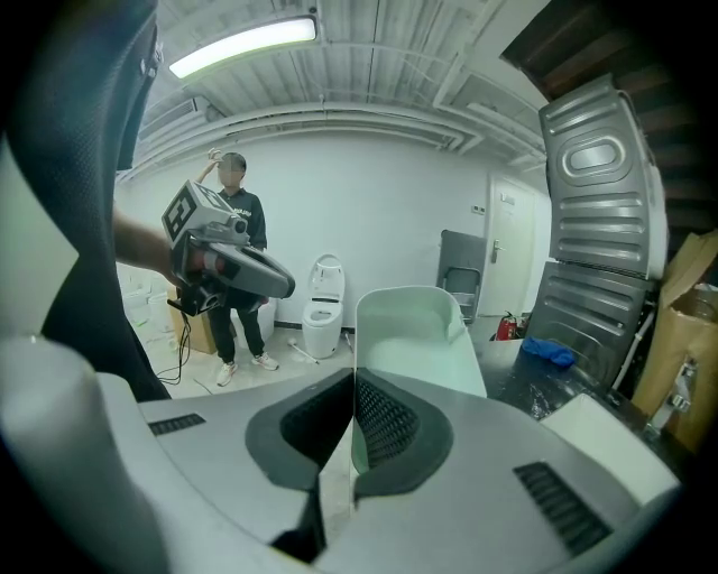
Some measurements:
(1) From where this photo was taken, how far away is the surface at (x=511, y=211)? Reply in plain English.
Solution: In camera coordinates, the surface at (x=511, y=211) has a depth of 1.87 m.
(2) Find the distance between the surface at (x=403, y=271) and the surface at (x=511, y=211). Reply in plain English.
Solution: From the surface at (x=403, y=271) to the surface at (x=511, y=211) it is 1.93 m.
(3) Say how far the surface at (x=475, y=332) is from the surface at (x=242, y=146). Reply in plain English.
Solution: The segment joining the surface at (x=475, y=332) and the surface at (x=242, y=146) has a length of 3.78 m.
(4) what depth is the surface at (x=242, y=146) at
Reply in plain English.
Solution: Looking through the camera, the surface at (x=242, y=146) is about 1.60 m away.
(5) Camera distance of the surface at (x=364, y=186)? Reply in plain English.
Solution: In camera coordinates, the surface at (x=364, y=186) has a depth of 1.80 m.
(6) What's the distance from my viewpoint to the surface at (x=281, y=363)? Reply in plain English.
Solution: Measured from the camera, the surface at (x=281, y=363) is 1.46 m away.
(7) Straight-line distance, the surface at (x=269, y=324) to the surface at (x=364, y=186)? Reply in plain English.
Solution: Straight-line distance, the surface at (x=269, y=324) to the surface at (x=364, y=186): 1.96 m.
